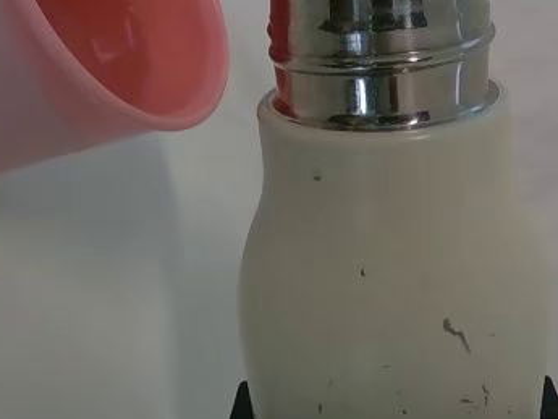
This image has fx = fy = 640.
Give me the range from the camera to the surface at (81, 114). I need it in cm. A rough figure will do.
13 centimeters from the camera.

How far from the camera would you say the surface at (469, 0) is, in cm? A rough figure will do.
I'd say 10 centimeters.

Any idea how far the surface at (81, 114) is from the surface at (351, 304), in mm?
About 66 millimeters apart.

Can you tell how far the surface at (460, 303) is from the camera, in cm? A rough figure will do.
It's roughly 11 centimeters from the lens.

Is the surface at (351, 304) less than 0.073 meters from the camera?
No.

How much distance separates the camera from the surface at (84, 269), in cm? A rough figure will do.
It's about 22 centimeters away.

